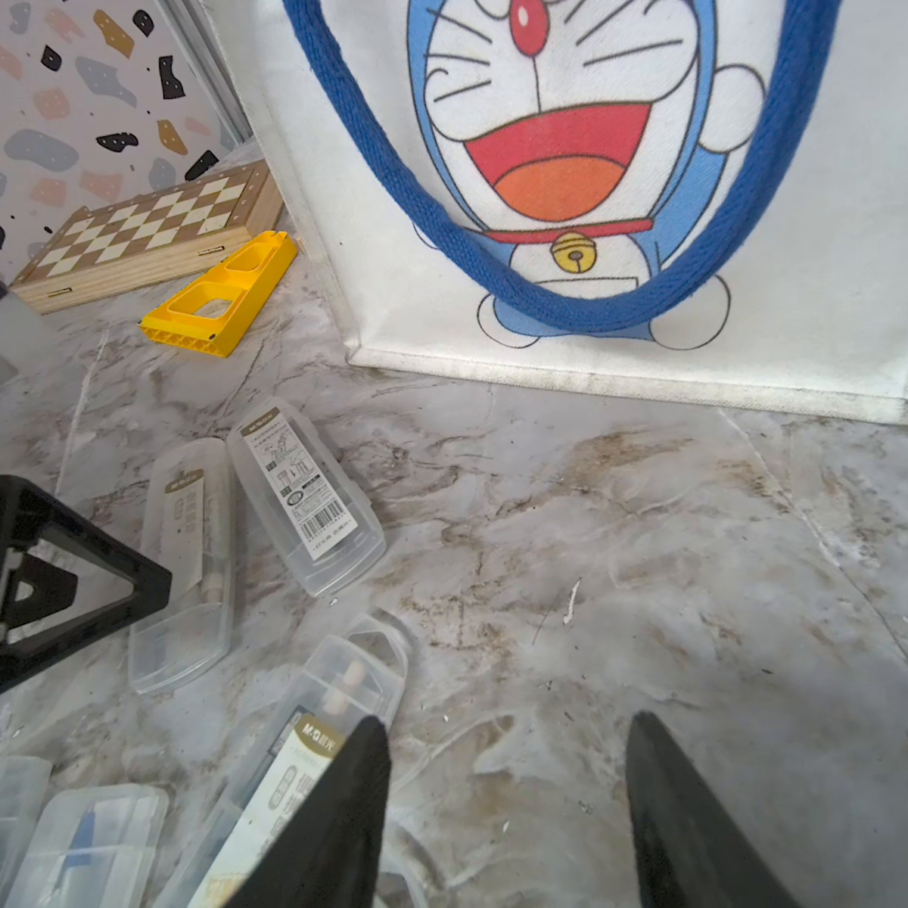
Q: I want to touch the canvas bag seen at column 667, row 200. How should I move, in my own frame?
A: right by 5.9 cm, up by 8.1 cm, forward by 15.0 cm
